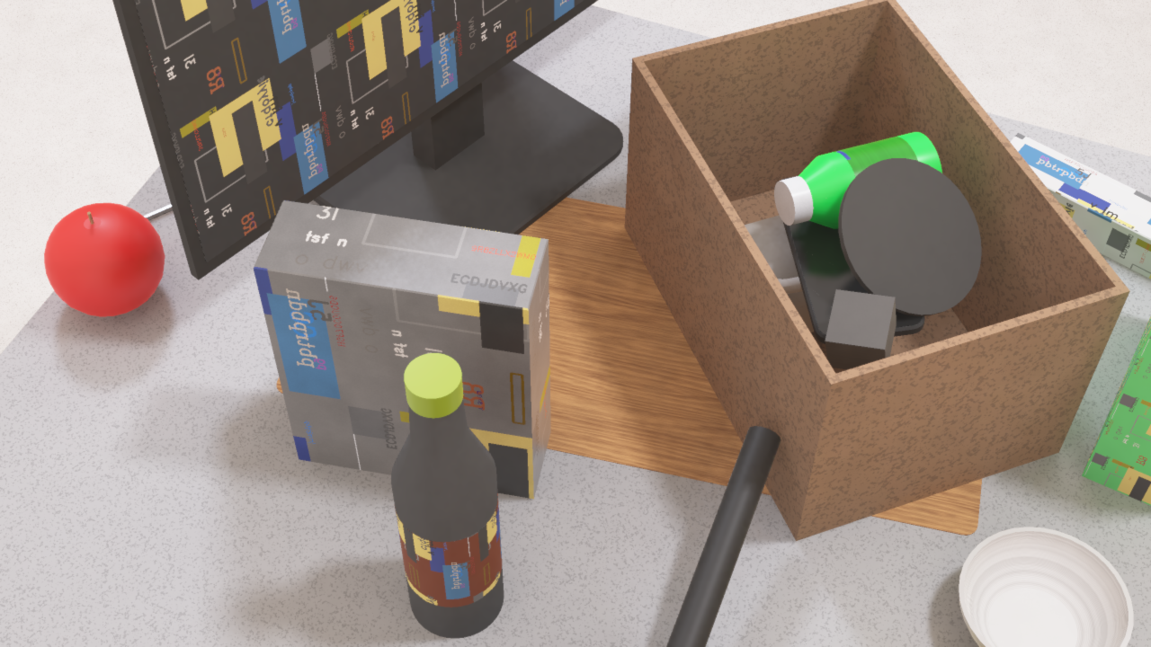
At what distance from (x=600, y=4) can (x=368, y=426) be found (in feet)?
5.644

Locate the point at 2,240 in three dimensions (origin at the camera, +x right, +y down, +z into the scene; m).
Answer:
(-0.842, -0.122, 2.231)

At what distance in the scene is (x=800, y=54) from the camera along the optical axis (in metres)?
1.092

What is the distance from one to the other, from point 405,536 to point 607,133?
1.516ft

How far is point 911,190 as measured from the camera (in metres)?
0.981

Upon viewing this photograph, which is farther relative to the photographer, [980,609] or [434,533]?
[980,609]

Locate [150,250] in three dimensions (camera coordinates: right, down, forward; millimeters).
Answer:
(-303, -52, 1083)

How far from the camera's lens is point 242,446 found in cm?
104.2

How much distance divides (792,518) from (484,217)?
34.5cm

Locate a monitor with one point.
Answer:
[346, 99]

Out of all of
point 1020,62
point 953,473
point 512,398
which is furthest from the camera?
point 1020,62

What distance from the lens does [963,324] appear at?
110.9 centimetres

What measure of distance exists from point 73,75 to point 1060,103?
159.1 centimetres

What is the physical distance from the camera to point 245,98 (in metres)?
0.971

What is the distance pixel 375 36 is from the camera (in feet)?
3.400

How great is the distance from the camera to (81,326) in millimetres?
1109

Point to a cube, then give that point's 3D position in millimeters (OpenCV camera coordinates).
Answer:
(860, 329), at (172, 4, 920)

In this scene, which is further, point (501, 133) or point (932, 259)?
point (501, 133)

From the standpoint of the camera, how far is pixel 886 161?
979mm
